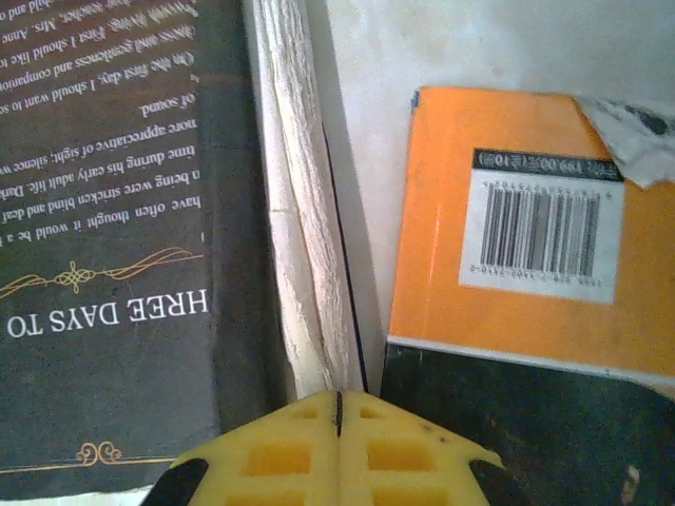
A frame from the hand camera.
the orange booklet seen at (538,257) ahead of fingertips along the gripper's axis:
23mm
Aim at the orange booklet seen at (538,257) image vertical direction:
up
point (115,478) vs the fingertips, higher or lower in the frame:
lower
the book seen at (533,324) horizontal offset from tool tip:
47mm to the right
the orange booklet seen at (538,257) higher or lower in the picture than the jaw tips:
higher
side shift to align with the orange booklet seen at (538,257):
49mm to the right
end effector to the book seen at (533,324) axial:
15mm
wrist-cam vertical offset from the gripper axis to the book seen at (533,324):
14mm up
